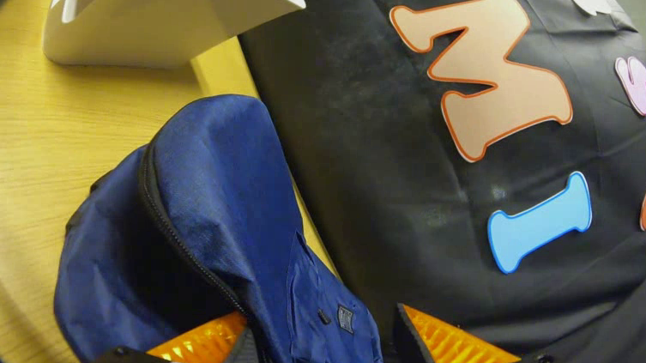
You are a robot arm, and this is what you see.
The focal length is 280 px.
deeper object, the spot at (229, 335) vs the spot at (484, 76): spot at (484, 76)
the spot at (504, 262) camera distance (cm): 46.6
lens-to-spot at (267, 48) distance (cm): 54.6
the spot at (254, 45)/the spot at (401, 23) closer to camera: spot at (401, 23)
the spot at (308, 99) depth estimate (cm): 52.0
